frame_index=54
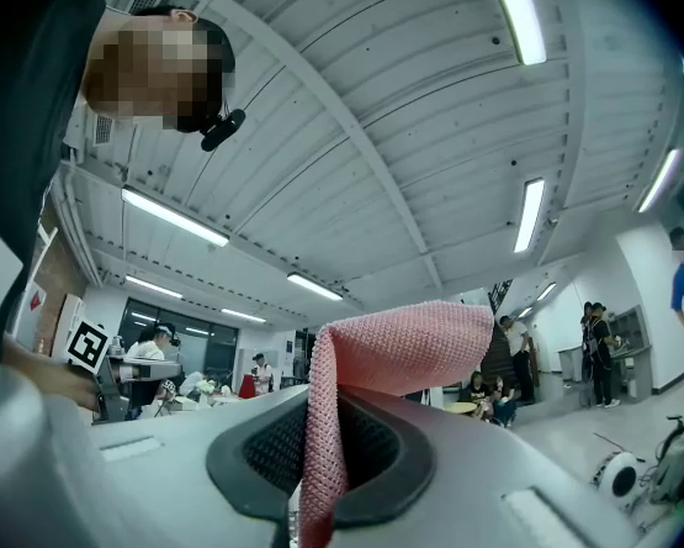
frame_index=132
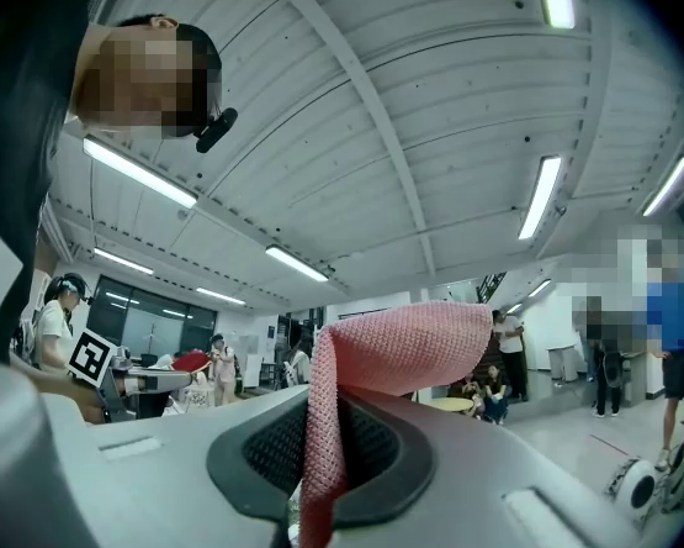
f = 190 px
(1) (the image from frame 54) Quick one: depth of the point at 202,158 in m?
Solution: Looks like 1.31 meters.
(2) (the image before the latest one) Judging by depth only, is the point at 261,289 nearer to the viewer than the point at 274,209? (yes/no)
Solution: no
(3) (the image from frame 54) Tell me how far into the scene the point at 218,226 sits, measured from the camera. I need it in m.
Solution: Depth: 2.06 meters.
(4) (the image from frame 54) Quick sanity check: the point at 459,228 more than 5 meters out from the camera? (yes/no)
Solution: no
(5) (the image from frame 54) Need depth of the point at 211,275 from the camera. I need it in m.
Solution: That's 3.08 meters.
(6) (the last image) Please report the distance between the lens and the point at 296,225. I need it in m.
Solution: Somewhere near 2.35 meters.
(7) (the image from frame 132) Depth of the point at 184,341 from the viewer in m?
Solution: Roughly 3.86 meters.
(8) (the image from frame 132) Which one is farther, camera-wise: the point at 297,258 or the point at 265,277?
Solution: The point at 265,277 is more distant.
